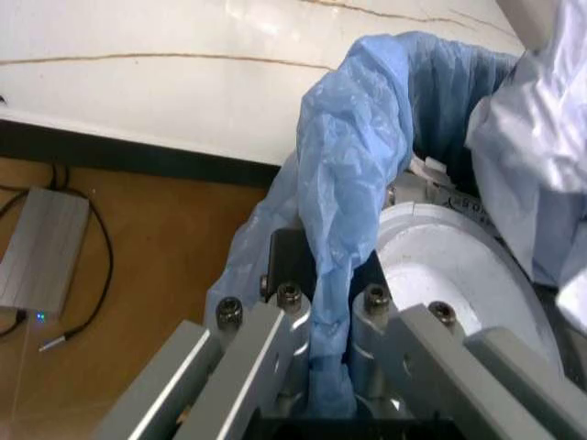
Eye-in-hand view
Between the spot at pixel (83,223) and the spot at pixel (52,42), the more distant from the lens is the spot at pixel (83,223).
Between the spot at pixel (98,193) and the spot at pixel (68,261), the more distant from the lens is the spot at pixel (98,193).
Between the spot at pixel (245,180) and the spot at pixel (195,214), the more distant from the lens is the spot at pixel (195,214).
From the lens, the spot at pixel (47,217) is about 78 cm away.
